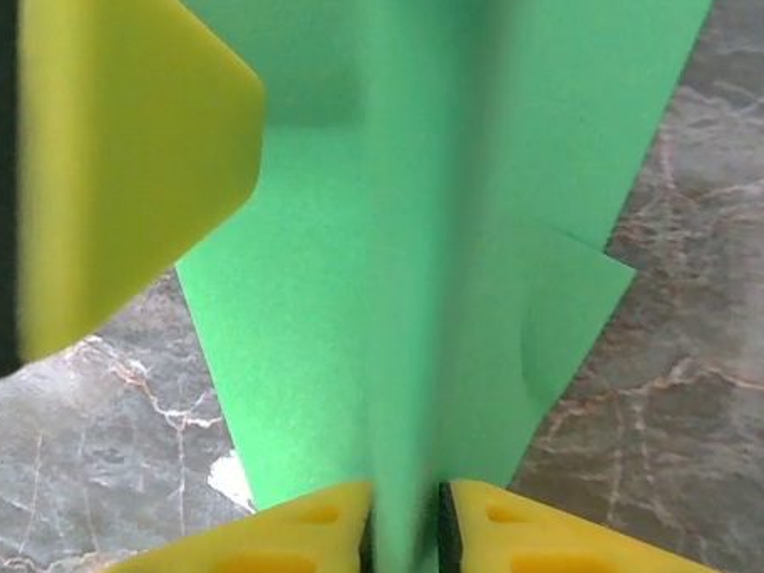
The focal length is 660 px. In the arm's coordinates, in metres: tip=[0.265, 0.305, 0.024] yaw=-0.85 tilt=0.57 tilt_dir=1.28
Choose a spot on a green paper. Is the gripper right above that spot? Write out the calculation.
Green paper: at (466, 37)
Where the gripper would land: (418, 504)
Offset right in the picture ≈ 0.007 m
Offset up in the picture ≈ 0.068 m
Picture right, in the arm's axes = (cos(yaw), sin(yaw)) = (cos(-0.85), sin(-0.85)) = (0.660, -0.751)
Picture up, in the arm's axes = (-sin(yaw), cos(yaw)) = (0.751, 0.660)
Move = offset right × picture right + offset up × picture up = 0.007 × (0.660, -0.751) + 0.068 × (0.751, 0.660) = (0.056, 0.040) m
New position = tip + move = (0.265, 0.305) + (0.056, 0.040) = (0.321, 0.345) m
Length of the move = √(0.056² + 0.040²) = 0.069 m
Lined up (within 0.02 m)? 0.069 ≥ 0.02, so no
